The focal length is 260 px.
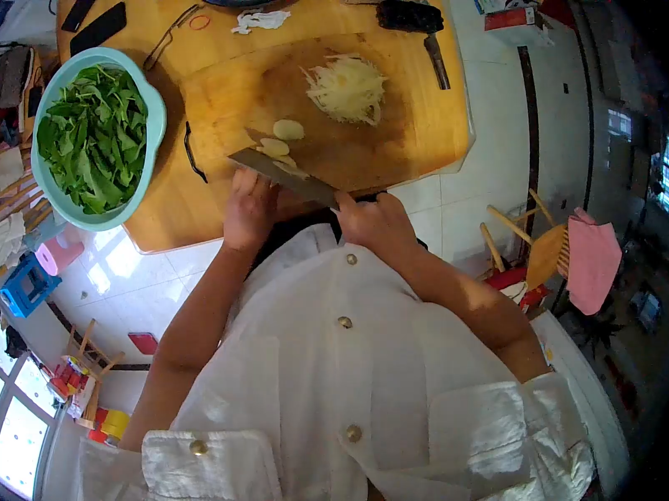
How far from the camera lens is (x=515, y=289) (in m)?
1.13

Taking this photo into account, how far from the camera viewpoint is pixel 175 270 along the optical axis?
126.7cm

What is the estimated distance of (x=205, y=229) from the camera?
45.7cm

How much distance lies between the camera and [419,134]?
1.363 feet

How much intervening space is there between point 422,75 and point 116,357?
101.79 inches

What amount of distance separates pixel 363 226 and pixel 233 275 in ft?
0.62

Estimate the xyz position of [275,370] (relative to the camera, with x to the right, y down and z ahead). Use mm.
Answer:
(-37, 78, 150)

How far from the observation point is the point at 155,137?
0.25 meters

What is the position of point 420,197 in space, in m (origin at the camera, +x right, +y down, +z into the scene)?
(0.481, -0.291, 1.355)

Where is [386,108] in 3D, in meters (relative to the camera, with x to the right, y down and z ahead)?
(0.093, -0.238, 0.378)

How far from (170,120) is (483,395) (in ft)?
1.76

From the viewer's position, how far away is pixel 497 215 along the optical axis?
57.54 inches

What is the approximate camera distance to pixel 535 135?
123.2cm

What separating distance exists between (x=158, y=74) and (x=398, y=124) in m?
0.43

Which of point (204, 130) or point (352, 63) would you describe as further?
point (204, 130)

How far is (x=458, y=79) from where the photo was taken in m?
0.38

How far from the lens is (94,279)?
1.88m

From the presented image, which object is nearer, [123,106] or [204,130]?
[123,106]

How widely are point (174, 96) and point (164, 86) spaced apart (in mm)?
30

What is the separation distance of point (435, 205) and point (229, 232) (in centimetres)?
127.7
